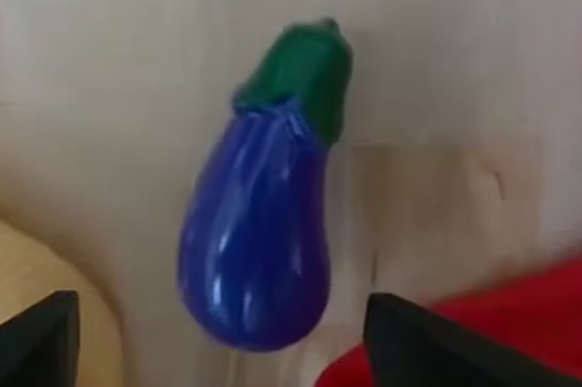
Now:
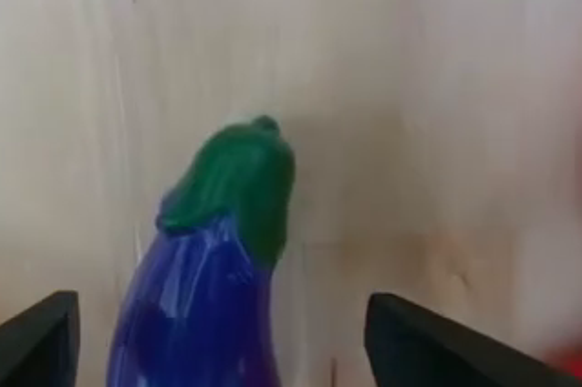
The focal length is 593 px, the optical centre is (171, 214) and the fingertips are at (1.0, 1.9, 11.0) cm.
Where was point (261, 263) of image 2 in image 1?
[320, 141]
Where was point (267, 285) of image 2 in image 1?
[323, 161]
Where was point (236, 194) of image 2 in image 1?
[300, 81]
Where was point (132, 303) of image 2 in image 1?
[207, 175]
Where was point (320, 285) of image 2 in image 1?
[369, 185]
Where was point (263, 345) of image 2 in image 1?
[316, 217]
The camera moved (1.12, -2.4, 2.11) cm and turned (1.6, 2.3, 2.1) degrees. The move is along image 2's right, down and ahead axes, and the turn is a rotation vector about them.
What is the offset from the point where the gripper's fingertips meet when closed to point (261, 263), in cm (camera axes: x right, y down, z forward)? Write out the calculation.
In image 1: (320, 141)
Lens distortion: small
Without the rotation = (320, 141) rotated by (-1.6, -2.3, -2.1) degrees = (292, 153)
Parallax in y = 153 - 263 = -110 px
Pixels from centre = 153 - 214 = -61 px
Depth = (focal length · move down - pixels from centre · move ahead) / parallax = (593 · (-2.4) - (-61) · 2.11) / (-110) = (-1423.2 - (-128.71)) / (-110) = -1294.49 / (-110) = 11.8 cm
Right of the camera = (x - centre x) · depth / focal length = (261 - 171) · 11.8 / 593 = 1.8 cm
Down from the camera = (y - centre y) · depth / focal length = (263 - 214) · 11.8 / 593 = 1.0 cm
Offset = (right, down, depth) - fingertips = (1.8, 1.0, 11.8) - (1.0, 1.9, 11.0) = (0.8, -0.9, 0.8) cm
Would closing now pinch that exact spot? maybe
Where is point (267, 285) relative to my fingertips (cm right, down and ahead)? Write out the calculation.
In image 1: (323, 161)
Lens distortion: small
Without the rotation = (323, 161) rotated by (-1.6, -2.3, -2.1) degrees = (296, 173)
Parallax in y = 173 - 285 = -112 px
Pixels from centre = 173 - 214 = -41 px
Depth = (focal length · move down - pixels from centre · move ahead) / parallax = (593 · (-2.4) - (-41) · 2.11) / (-112) = (-1423.2 - (-86.51)) / (-112) = -1336.69 / (-112) = 11.9 cm
Right of the camera = (x - centre x) · depth / focal length = (267 - 171) · 11.9 / 593 = 1.9 cm
Down from the camera = (y - centre y) · depth / focal length = (285 - 214) · 11.9 / 593 = 1.4 cm
Offset = (right, down, depth) - fingertips = (1.9, 1.4, 11.9) - (1.0, 1.9, 11.0) = (0.9, -0.5, 0.9) cm
Would closing now pinch that exact spot? maybe
